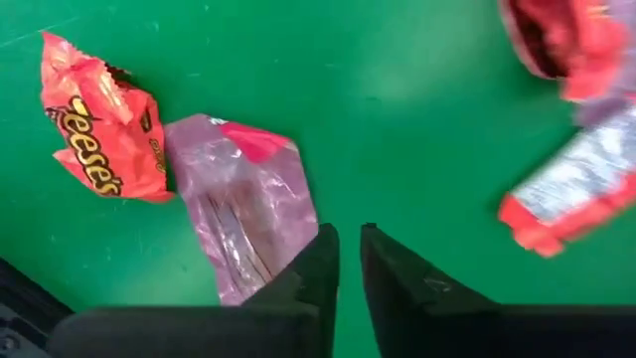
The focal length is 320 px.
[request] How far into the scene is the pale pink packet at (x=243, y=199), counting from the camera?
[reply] 16.7 cm
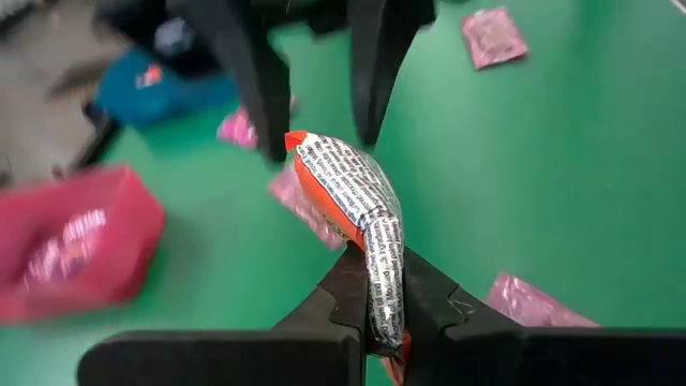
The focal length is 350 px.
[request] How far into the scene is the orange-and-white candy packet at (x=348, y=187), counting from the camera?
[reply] 9.9 cm
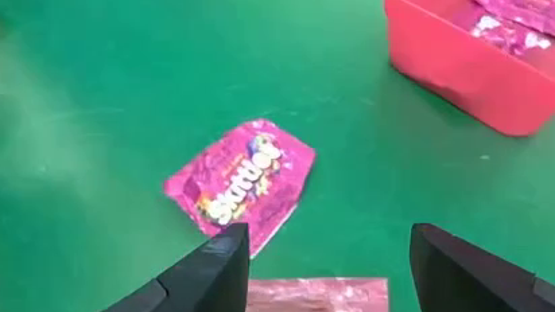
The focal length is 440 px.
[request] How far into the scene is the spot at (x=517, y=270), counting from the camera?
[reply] 7.6 cm
